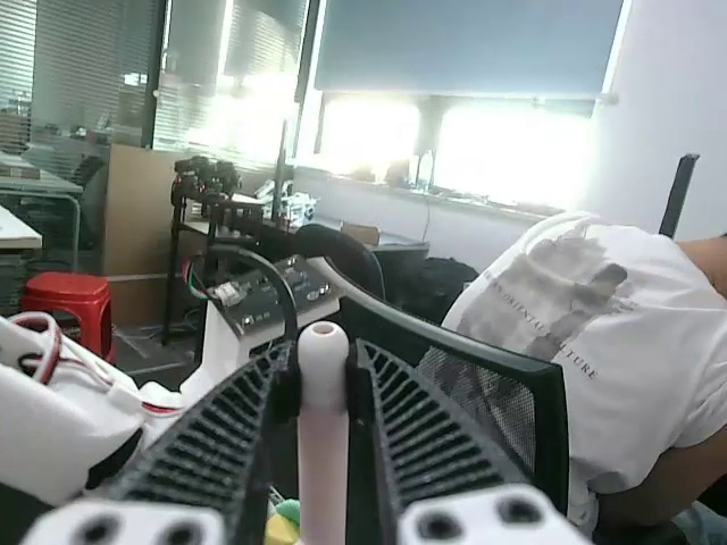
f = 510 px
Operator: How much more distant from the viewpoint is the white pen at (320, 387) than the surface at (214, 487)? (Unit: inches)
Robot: Roughly 1.8 in.
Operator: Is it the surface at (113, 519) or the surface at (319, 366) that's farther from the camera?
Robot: The surface at (319, 366), it's more distant.
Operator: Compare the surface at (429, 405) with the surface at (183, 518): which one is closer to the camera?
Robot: The surface at (183, 518).
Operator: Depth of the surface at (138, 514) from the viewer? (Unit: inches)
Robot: 2.8 in, roughly.
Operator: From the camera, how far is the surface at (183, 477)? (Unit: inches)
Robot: Maybe 3.2 in.
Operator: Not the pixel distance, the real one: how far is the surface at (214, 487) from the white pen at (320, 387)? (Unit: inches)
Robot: The distance is about 1.9 in.
